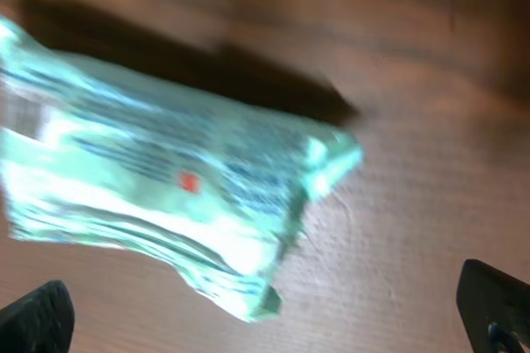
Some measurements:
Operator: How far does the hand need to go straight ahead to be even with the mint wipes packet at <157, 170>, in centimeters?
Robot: 3 centimeters
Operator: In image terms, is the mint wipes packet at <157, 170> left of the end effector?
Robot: yep
